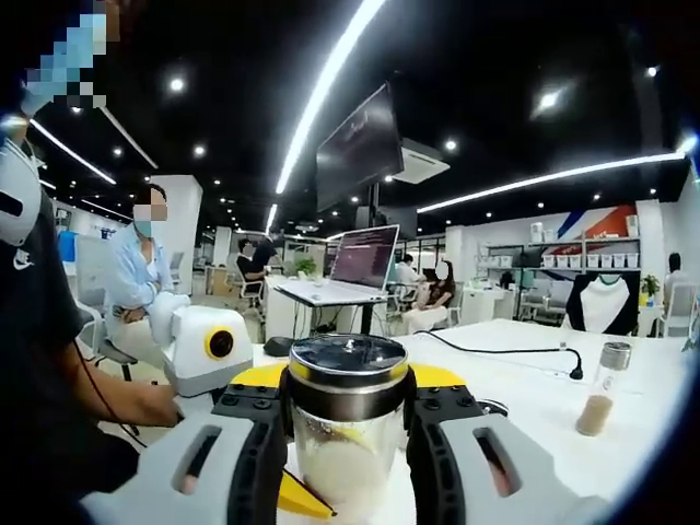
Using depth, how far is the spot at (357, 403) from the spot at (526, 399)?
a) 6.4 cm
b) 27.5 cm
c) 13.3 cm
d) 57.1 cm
b

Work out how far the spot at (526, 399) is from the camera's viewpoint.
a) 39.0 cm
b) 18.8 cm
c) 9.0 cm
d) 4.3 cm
b

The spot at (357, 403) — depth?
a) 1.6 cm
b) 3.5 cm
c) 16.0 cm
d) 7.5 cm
d

